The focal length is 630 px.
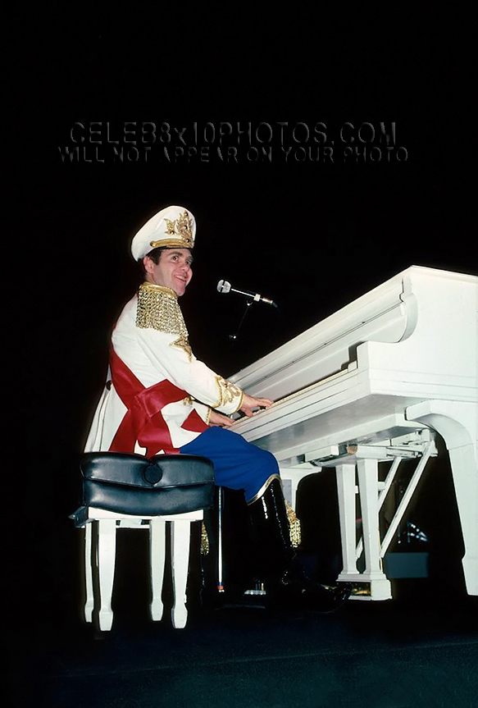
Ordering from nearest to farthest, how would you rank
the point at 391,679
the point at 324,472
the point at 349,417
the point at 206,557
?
1. the point at 391,679
2. the point at 349,417
3. the point at 206,557
4. the point at 324,472

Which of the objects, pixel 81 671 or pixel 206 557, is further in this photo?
pixel 206 557

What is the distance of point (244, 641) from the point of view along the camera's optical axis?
163 cm

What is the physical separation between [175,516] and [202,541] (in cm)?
66

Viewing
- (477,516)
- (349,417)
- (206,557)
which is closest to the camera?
(477,516)

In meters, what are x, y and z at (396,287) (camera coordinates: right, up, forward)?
(0.49, 0.21, 1.94)

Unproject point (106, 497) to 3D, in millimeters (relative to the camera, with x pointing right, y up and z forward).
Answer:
(-392, -424, 1854)

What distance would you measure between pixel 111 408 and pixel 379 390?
0.93 metres

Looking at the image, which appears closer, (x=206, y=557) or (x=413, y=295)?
(x=413, y=295)

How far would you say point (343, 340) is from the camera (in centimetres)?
226

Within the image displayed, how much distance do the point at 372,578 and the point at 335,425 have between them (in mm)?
676

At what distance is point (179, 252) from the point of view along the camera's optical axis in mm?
2289

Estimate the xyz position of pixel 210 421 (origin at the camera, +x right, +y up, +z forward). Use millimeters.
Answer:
(-112, -263, 2455)

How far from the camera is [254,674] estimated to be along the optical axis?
1.23 m

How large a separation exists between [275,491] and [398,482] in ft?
3.16

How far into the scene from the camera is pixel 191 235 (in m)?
2.34

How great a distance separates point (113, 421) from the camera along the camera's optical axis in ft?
6.97

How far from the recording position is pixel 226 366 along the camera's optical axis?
3822 millimetres

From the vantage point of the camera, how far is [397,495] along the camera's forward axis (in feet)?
9.26

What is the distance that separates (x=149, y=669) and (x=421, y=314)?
1.16 metres

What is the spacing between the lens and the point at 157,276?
2.28 m

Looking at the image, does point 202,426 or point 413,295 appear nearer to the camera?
point 413,295

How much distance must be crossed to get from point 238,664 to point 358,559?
5.14ft
